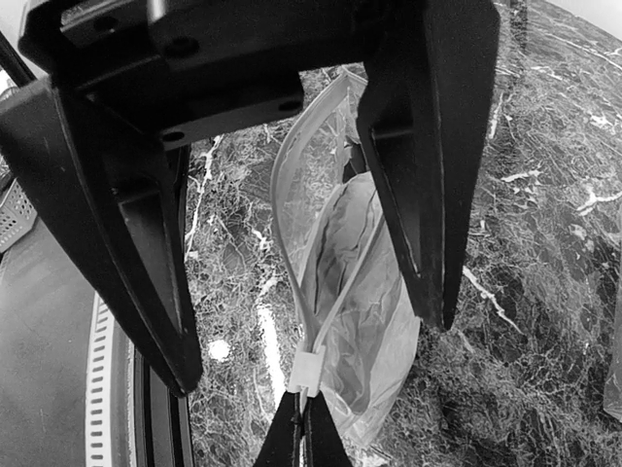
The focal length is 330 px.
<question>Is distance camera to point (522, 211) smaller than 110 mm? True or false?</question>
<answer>False.</answer>
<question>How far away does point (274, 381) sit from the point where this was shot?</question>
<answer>Around 216 mm.</answer>
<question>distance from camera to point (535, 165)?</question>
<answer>Around 241 mm.</answer>
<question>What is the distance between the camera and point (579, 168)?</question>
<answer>Around 222 mm.</answer>
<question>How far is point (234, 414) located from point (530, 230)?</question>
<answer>Around 258 mm.</answer>
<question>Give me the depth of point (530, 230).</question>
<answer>Around 213 mm.</answer>
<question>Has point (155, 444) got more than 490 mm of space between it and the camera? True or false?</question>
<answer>False.</answer>
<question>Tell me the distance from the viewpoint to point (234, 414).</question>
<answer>Around 210 mm.</answer>
